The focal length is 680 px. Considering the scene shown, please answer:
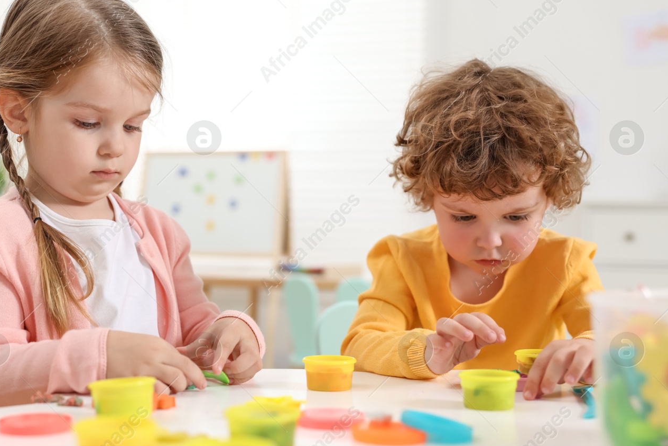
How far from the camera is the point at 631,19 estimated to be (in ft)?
10.9

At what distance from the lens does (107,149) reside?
1013 millimetres

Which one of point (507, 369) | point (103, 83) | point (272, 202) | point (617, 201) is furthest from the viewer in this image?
point (272, 202)

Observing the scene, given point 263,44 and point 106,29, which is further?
point 263,44

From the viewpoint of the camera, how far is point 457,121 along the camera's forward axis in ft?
3.84

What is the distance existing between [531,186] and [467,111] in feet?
0.54

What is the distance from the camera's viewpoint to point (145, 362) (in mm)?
787

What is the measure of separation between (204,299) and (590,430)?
72 centimetres

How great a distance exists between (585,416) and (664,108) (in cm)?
297

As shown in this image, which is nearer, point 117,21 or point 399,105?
point 117,21

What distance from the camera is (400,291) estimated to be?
1239mm

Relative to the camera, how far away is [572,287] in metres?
1.21

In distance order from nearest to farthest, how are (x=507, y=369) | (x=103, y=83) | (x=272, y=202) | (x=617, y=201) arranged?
(x=103, y=83) → (x=507, y=369) → (x=617, y=201) → (x=272, y=202)

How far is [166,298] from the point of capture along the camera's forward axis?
3.72ft

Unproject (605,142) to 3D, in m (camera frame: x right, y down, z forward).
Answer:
(1.31, -0.39, 3.36)

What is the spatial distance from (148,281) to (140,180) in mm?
2865

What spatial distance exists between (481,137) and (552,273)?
290 mm

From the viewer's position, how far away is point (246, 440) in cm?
52

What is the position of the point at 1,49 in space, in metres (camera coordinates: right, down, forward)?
(-0.54, -0.28, 1.10)

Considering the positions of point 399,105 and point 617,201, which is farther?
point 399,105

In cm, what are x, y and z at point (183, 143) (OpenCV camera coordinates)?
(-87, -46, 392)

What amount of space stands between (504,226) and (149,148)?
3095 millimetres

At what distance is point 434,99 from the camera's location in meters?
1.25
